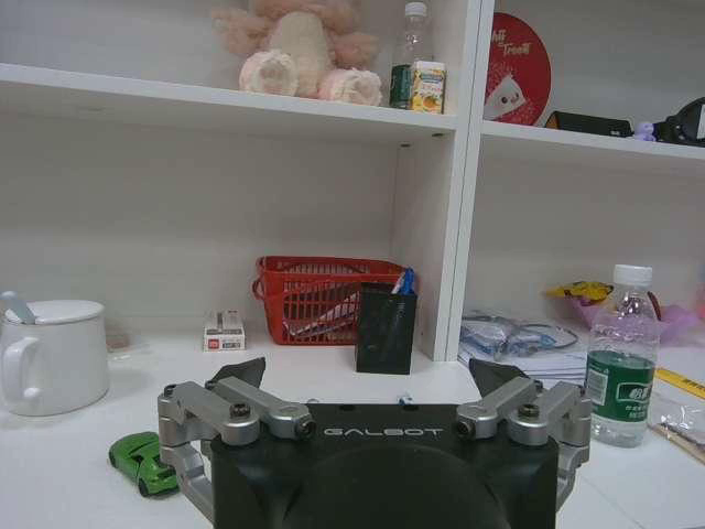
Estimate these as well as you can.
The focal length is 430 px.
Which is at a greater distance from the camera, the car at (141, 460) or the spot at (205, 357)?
the spot at (205, 357)

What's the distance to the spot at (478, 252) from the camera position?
around 879 millimeters

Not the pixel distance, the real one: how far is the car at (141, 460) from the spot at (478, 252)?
around 718 millimeters

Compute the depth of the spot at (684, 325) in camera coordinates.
around 786 millimeters

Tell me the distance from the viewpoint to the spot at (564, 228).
around 912 millimeters

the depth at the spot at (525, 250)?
around 902 millimeters

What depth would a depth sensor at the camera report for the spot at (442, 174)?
around 618 millimeters

